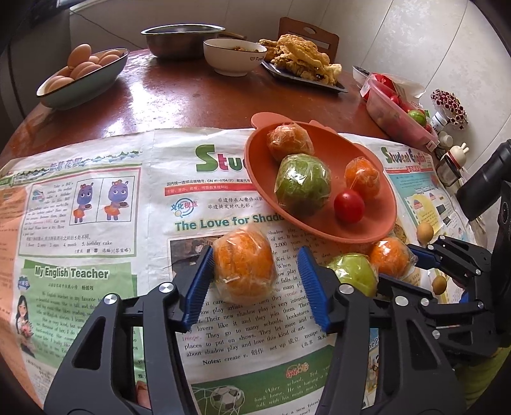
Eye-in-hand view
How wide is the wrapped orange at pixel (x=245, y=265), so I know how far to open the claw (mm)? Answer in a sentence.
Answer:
The wrapped orange at pixel (x=245, y=265) has a width of 32mm.
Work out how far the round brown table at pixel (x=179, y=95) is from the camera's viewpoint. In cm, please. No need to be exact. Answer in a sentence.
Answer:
The range from the camera to the round brown table at pixel (x=179, y=95) is 23cm.
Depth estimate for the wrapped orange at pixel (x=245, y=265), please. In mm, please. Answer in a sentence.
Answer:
The depth of the wrapped orange at pixel (x=245, y=265) is 92mm.
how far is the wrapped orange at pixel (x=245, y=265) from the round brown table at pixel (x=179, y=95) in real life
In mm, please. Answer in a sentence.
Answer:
distance from the round brown table at pixel (x=179, y=95) to the wrapped orange at pixel (x=245, y=265) is roughly 245mm
